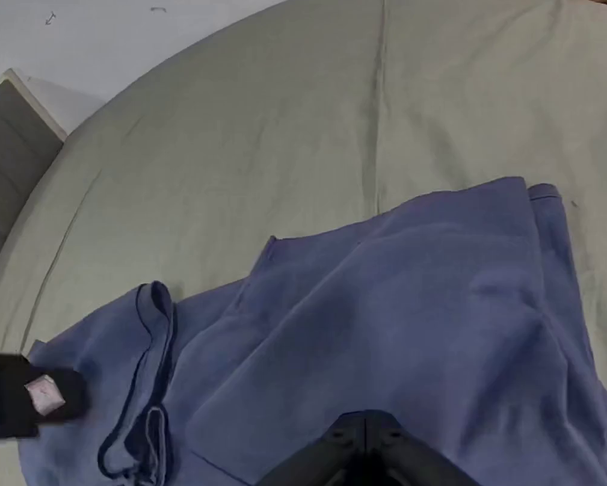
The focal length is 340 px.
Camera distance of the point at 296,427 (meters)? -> Depth: 0.148 meters.
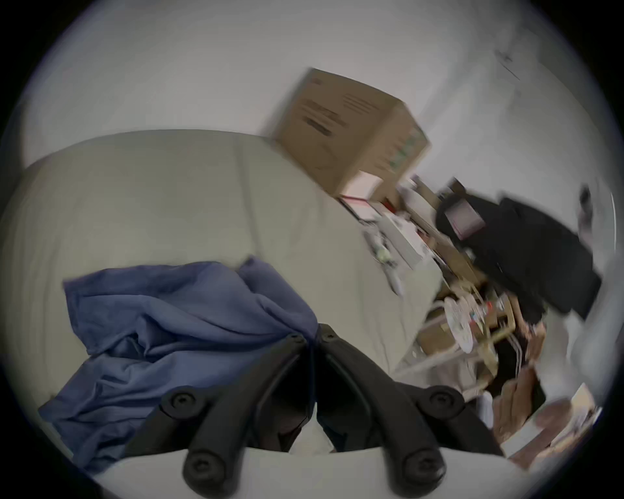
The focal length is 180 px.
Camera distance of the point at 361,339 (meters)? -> Depth: 0.362 meters.
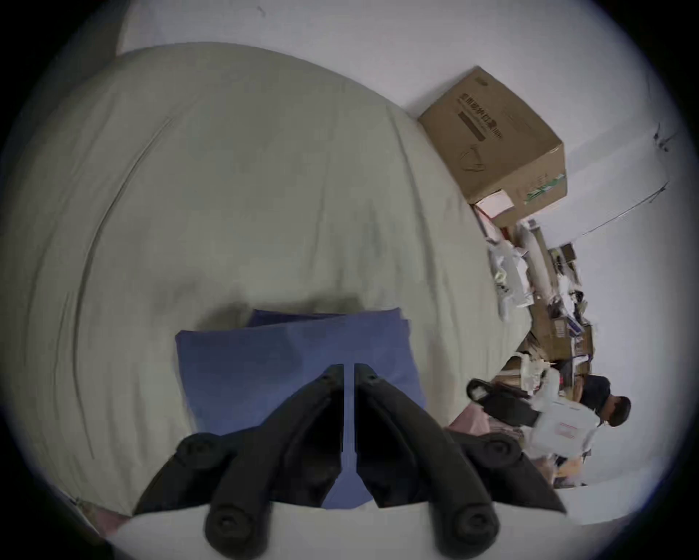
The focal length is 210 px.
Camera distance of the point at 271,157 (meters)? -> Depth: 0.247 meters.
